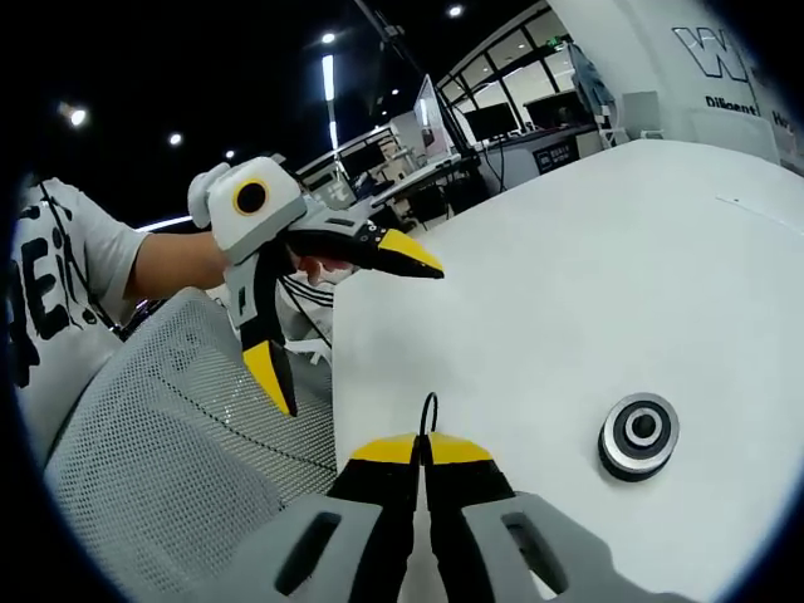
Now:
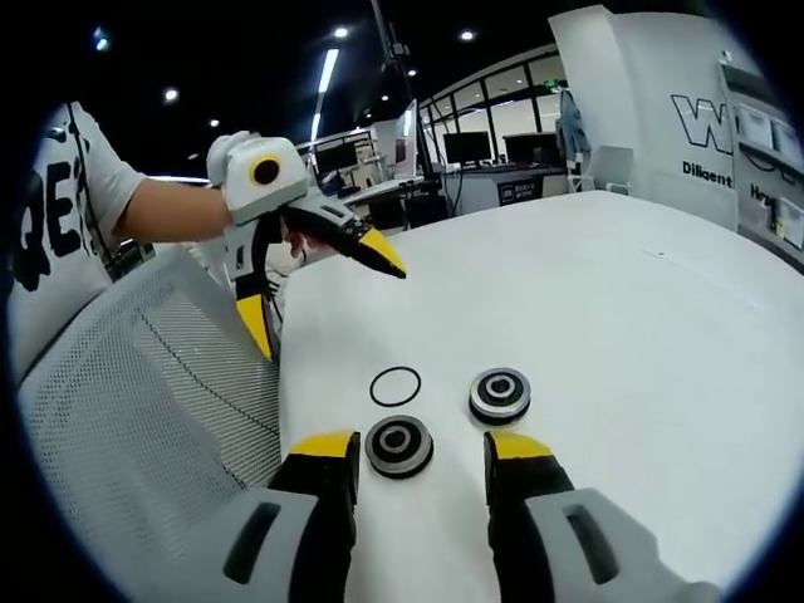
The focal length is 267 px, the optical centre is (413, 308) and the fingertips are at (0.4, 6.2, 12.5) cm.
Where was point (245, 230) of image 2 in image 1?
[245, 269]
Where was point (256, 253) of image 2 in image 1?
[260, 292]
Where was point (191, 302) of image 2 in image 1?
[215, 349]
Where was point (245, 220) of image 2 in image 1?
[243, 257]
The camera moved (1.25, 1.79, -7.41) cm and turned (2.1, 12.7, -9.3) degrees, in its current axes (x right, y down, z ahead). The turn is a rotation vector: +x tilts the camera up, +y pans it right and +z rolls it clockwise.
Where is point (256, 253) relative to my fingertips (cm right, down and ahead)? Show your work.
Same point in image 1: (260, 292)
Lens distortion: too large to triangulate
Depth ≈ 19.2 cm
Right of the camera ≈ -13.1 cm
Down from the camera ≈ -4.6 cm
Offset = (right, down, depth) - fingertips = (-13.1, -4.6, 19.2) - (0.4, 6.2, 12.5) = (-13.5, -10.8, 6.7) cm
Would closing now pinch that exact spot? no
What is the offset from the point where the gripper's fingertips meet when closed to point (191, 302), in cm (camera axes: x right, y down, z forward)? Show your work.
Same point in image 1: (215, 349)
Lens distortion: too large to triangulate
Depth ≈ 21.4 cm
Right of the camera ≈ -24.0 cm
Down from the camera ≈ -0.7 cm
Offset = (right, down, depth) - fingertips = (-24.0, -0.7, 21.4) - (0.4, 6.2, 12.5) = (-24.4, -6.9, 8.9) cm
Would closing now pinch that exact spot? no
